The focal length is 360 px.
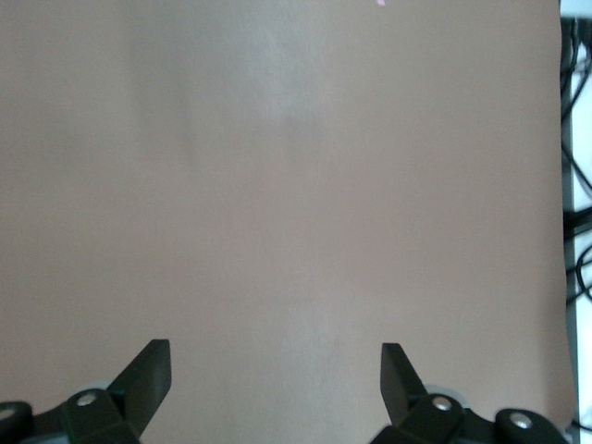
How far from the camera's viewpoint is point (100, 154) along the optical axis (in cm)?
34.3

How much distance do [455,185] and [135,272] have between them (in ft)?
1.11

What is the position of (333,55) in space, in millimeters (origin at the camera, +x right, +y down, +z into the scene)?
(34, -167, 351)

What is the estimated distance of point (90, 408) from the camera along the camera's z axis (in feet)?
0.33

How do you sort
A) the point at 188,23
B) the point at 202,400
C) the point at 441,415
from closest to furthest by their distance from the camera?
the point at 441,415 < the point at 188,23 < the point at 202,400

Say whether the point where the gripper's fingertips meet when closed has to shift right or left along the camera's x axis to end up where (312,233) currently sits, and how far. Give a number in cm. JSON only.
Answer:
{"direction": "right", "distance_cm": 2.4}

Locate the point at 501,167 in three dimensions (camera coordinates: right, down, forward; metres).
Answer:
(0.212, -0.061, 0.373)

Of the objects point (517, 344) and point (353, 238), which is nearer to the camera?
point (353, 238)

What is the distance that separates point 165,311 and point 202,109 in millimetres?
203

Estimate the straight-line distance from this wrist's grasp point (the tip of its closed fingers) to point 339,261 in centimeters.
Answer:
21.3

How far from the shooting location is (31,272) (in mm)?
348

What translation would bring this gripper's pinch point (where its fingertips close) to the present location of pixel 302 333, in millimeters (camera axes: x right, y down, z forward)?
(14, 49, 208)

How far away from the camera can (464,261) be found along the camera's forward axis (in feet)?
1.24

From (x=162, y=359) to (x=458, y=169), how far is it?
33.5 centimetres

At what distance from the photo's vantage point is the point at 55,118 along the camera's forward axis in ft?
1.10

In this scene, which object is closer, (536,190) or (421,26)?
(421,26)

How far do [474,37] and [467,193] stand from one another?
0.16 m

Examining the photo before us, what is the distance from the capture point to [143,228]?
0.35 metres

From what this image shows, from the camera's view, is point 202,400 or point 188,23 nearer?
point 188,23

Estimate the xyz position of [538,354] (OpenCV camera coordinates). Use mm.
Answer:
(267, 143, 395)

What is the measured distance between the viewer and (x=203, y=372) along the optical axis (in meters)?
0.37

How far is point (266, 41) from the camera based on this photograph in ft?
1.13

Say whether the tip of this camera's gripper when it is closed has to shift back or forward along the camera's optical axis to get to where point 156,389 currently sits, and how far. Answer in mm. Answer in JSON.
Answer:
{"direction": "back", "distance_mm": 28}

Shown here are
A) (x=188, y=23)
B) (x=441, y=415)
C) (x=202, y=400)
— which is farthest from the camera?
(x=202, y=400)

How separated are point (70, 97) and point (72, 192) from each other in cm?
9.0

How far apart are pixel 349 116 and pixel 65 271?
32.0 cm

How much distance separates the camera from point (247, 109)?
34.9 centimetres
